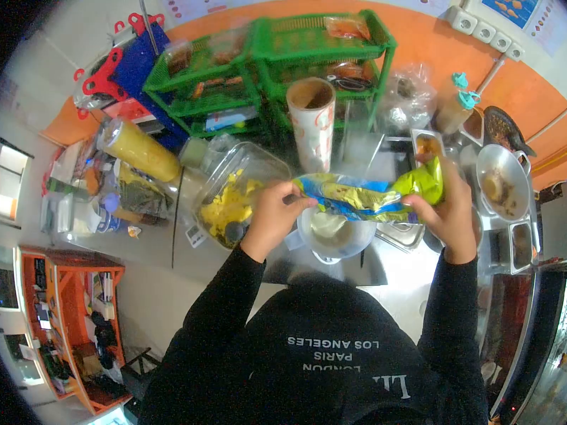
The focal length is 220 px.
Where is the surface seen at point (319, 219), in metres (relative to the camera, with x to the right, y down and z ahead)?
(0.092, 0.019, 0.548)

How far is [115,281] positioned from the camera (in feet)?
4.941

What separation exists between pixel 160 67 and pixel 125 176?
346 millimetres

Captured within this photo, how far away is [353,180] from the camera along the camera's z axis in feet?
0.857

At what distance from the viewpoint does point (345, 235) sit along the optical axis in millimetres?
530

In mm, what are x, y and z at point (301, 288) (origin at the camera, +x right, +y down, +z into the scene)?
(51, 222, 610)

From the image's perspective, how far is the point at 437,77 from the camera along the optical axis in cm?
51.6

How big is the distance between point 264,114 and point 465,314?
0.759 meters

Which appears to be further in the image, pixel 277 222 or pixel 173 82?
pixel 173 82

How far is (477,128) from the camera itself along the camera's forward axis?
1.667 feet

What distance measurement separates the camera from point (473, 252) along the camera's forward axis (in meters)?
0.219

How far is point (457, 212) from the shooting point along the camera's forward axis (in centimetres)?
20.4

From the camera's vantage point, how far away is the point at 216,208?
25.36 inches

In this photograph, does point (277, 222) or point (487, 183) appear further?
point (487, 183)

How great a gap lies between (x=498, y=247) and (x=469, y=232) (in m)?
0.608

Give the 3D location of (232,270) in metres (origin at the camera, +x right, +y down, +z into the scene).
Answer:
(-0.088, 0.098, 0.354)

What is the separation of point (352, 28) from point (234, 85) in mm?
389

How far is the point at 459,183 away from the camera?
0.634ft

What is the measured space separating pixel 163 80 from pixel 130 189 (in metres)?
0.341

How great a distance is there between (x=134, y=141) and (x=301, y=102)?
52.2cm
